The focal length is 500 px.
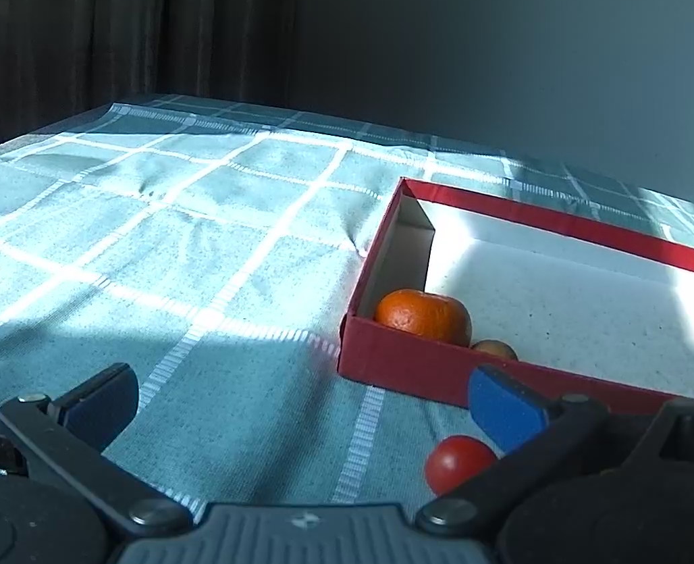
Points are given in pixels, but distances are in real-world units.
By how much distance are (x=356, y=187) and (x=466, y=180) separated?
0.439 feet

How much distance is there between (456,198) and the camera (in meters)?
0.361

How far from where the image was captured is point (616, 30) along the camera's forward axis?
91.2cm

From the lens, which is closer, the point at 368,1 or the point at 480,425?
the point at 480,425

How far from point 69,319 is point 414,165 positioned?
1.235 feet

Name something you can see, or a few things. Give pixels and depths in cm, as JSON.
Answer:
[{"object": "small brown fruit", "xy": [495, 349], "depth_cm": 21.3}, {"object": "red cherry tomato", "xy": [458, 464], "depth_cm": 16.5}]

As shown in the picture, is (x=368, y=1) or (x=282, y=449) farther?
(x=368, y=1)

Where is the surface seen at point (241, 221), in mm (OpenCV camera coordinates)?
(-72, -41, 339)

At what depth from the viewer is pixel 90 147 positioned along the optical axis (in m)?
0.431

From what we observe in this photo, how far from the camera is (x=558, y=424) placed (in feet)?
0.293

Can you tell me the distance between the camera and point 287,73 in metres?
1.289

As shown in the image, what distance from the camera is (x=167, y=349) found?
0.218 meters

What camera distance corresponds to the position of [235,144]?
0.483 meters

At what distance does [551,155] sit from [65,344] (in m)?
1.136

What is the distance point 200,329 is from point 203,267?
5.9cm

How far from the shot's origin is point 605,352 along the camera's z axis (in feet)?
0.868

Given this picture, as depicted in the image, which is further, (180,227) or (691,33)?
(691,33)

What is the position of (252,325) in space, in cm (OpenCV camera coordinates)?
(-4.6, 2.1, 24.5)
